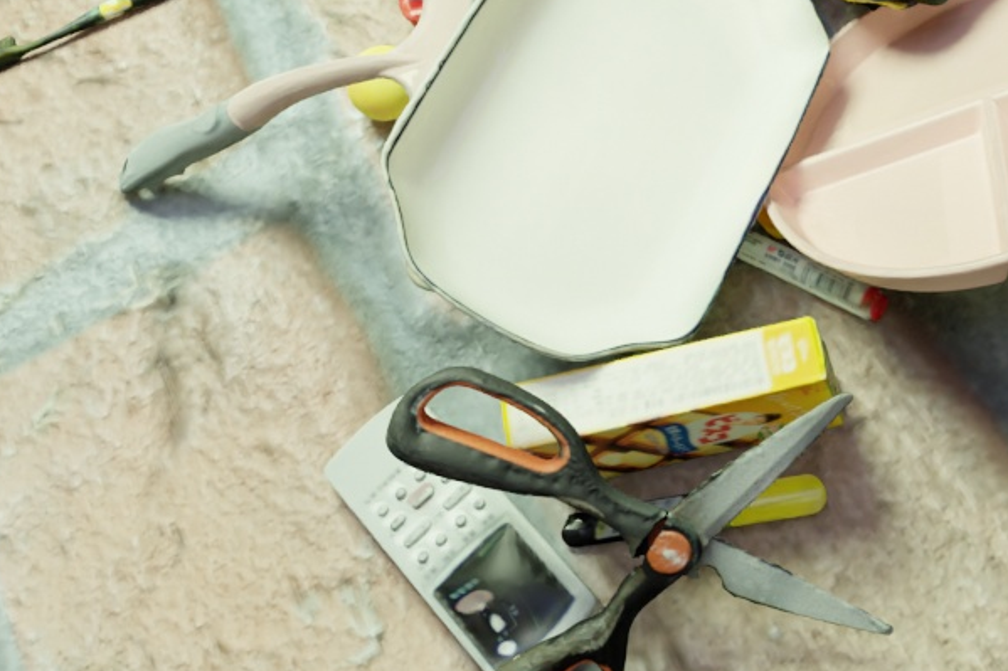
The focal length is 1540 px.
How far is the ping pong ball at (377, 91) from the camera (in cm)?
82.7
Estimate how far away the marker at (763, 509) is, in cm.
70.1
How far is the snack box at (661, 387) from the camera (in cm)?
68.5
